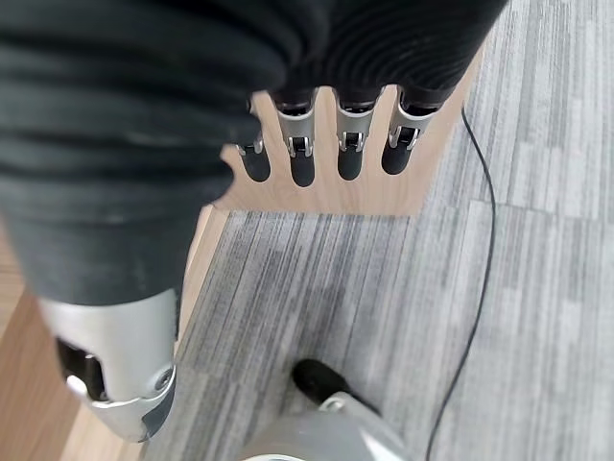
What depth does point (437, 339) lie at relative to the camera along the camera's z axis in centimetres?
57.8

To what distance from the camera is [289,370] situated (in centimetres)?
60.5

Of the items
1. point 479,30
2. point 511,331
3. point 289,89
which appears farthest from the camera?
point 511,331

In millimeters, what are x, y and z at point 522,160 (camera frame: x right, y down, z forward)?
(483, -176, 638)

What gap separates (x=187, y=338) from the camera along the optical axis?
0.653m

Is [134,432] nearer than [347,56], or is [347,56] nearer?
[347,56]

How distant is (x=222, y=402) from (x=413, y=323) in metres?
0.410

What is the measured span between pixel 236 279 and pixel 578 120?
0.812m

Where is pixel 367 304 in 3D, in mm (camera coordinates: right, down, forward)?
(153, 121, 613)

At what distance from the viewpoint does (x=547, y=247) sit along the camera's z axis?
1.931 ft

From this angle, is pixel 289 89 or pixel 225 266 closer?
pixel 289 89

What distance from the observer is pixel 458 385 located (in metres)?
0.553

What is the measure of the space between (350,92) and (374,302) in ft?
1.873

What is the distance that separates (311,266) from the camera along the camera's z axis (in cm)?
65.0

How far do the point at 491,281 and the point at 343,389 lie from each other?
0.351m

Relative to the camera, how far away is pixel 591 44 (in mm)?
688

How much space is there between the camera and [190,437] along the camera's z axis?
601 millimetres

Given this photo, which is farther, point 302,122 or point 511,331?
point 511,331

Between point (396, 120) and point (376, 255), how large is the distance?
0.528 meters

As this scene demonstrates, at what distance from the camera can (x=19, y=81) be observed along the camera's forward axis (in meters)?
0.038

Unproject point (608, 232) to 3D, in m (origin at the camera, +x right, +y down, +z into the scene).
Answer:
(0.611, -0.023, 0.579)

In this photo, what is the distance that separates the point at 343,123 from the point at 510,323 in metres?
0.611

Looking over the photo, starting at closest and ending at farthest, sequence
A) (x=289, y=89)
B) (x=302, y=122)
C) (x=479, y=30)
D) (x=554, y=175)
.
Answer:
(x=479, y=30)
(x=289, y=89)
(x=302, y=122)
(x=554, y=175)
